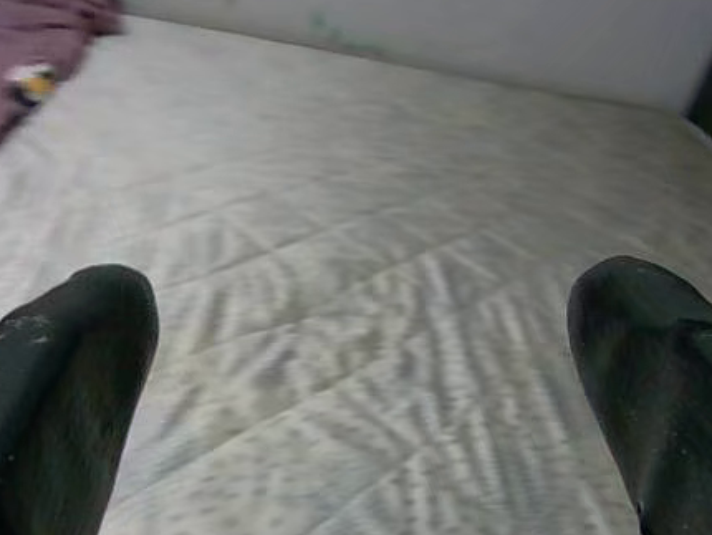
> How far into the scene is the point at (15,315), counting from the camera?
I'd say 3.1 inches.
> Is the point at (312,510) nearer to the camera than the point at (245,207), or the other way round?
It's the point at (312,510).
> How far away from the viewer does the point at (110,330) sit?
Close to 3.3 inches.
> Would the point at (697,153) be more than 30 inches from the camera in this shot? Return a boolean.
True
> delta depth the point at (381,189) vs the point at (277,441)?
Something like 14.9 inches.
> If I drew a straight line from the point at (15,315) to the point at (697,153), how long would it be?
About 55.5 inches.
